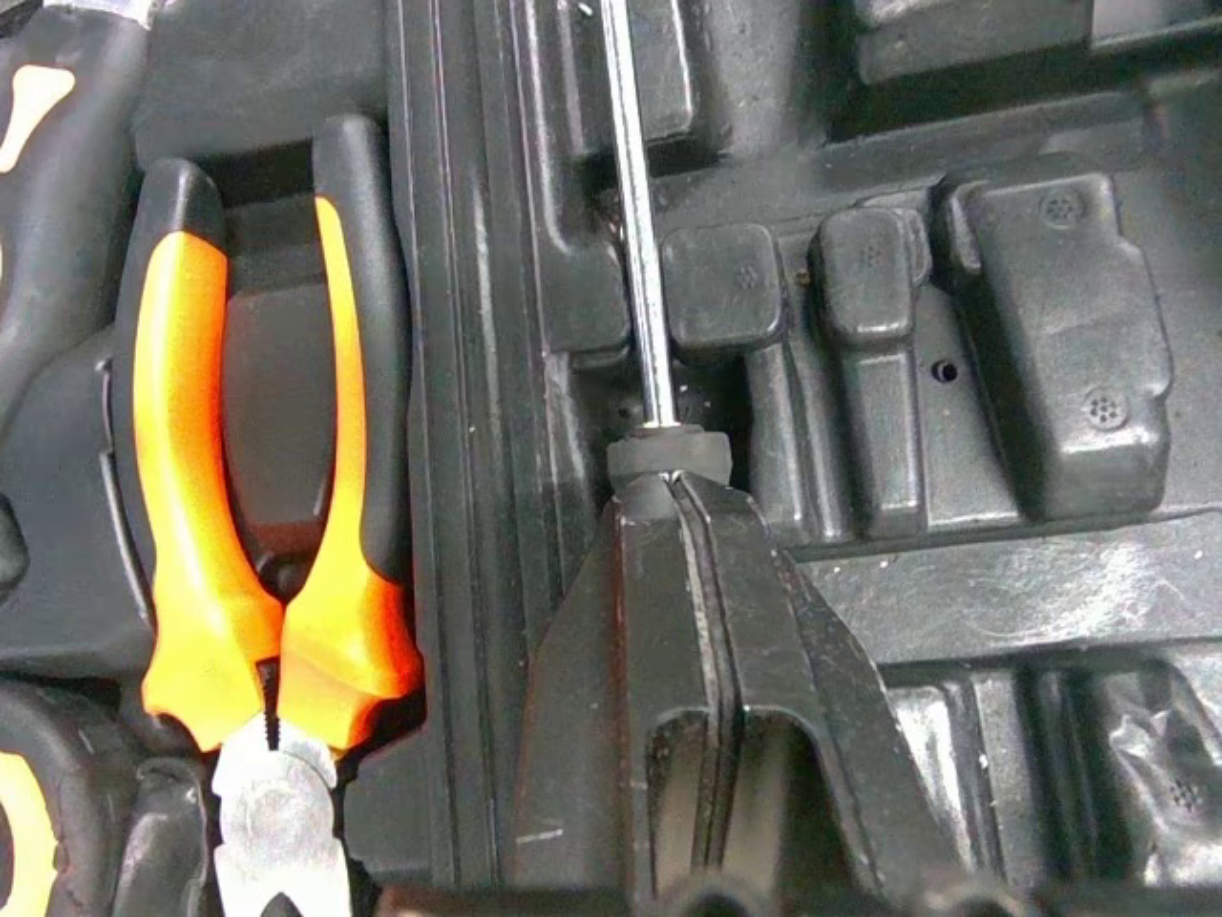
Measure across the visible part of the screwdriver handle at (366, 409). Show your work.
Physical size ≈ 9.6 cm
Opposite edges: (346, 748), (382, 140)
Size in the image = √((382 − 346)² + (748 − 140)²) = 609 px
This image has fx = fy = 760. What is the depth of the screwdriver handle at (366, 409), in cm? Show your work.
Distance = focal length × physical size / size in the image = 760 × 9.6 / 609 = 12.0 cm
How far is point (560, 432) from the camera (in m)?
0.11
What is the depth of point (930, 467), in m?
0.11
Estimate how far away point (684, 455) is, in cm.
9.9
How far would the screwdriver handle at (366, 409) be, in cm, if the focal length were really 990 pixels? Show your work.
Distance = focal length × physical size / size in the image = 990 × 9.6 / 609 = 15.6 cm
